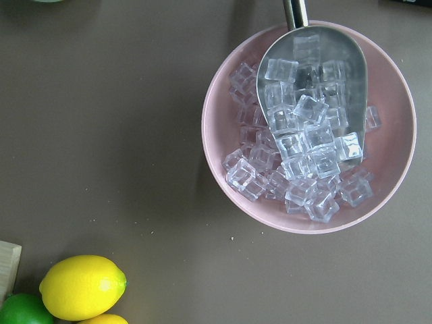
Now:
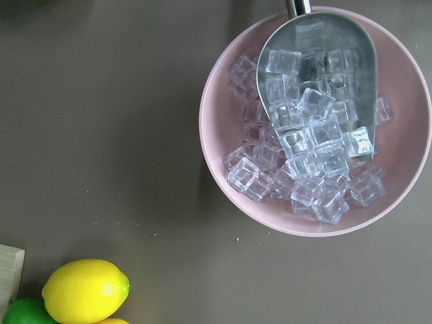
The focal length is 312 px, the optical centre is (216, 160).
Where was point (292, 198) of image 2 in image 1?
[286, 198]
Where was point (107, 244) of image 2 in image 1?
[105, 241]
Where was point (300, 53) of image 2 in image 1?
[297, 63]
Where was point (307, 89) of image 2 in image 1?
[303, 96]
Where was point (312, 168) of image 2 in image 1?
[306, 170]
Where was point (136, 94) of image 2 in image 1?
[138, 96]
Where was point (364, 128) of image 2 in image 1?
[354, 134]
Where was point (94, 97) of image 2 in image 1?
[96, 98]
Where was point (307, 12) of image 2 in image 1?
[305, 25]
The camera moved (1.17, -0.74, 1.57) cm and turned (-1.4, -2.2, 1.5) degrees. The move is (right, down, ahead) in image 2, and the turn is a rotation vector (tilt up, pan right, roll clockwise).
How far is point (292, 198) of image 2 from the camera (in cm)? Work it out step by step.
Match in image 1: (286, 198)
Lens distortion: small
Corrected for the turn = (286, 198) rotated by (1.4, 2.2, -1.5) degrees = (299, 189)
Shift in y = 189 - 198 = -9 px, too small to triangulate
Depth: about 29.9 cm
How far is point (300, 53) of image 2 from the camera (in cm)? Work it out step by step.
Match in image 1: (297, 63)
Lens distortion: small
Corrected for the turn = (297, 63) rotated by (1.4, 2.2, -1.5) degrees = (308, 51)
Shift in x = 308 - 300 = 8 px, too small to triangulate
Depth: about 27.9 cm
